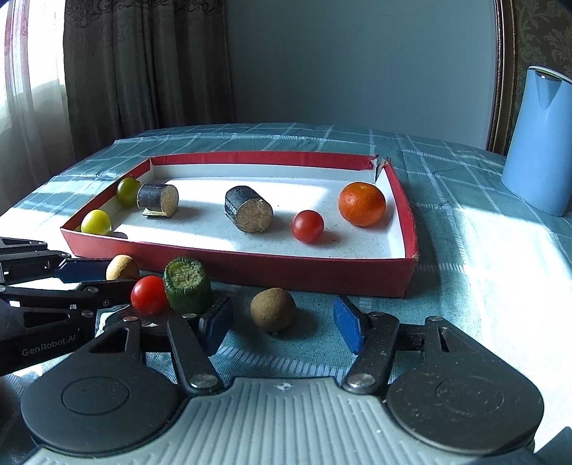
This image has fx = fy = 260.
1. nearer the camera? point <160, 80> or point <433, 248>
Point <433, 248>
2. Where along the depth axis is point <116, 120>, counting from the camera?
Roughly 799 millimetres
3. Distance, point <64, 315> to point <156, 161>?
Roughly 299 millimetres
